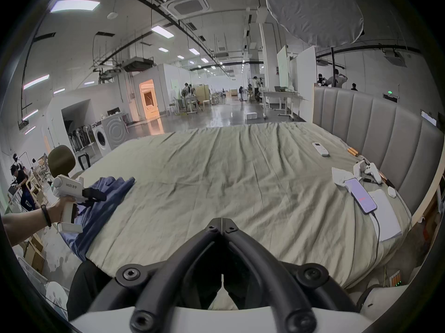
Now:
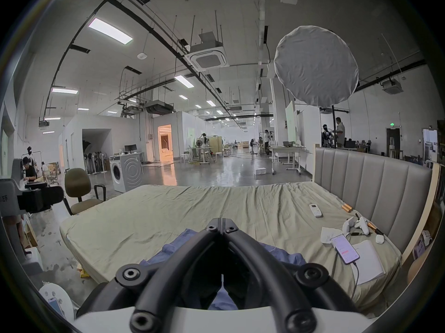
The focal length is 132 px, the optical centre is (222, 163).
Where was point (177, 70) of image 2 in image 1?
[154, 22]
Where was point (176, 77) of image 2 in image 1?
[153, 29]
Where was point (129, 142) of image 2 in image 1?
[111, 107]
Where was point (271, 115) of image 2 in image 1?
[261, 62]
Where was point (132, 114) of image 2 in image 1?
[110, 78]
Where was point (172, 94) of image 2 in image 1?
[150, 48]
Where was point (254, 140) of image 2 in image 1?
[242, 87]
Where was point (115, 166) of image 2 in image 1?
[98, 132]
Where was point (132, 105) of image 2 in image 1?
[109, 69]
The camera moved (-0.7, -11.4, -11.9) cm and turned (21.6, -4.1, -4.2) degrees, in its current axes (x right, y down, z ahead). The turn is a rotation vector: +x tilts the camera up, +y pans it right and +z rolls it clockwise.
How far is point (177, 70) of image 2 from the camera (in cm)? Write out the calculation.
In image 1: (154, 22)
Lens distortion: too large to triangulate
Estimated depth ≈ 531.9 cm
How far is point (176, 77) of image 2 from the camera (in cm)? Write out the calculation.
In image 1: (153, 29)
Lens distortion: too large to triangulate
Estimated depth ≈ 389.3 cm
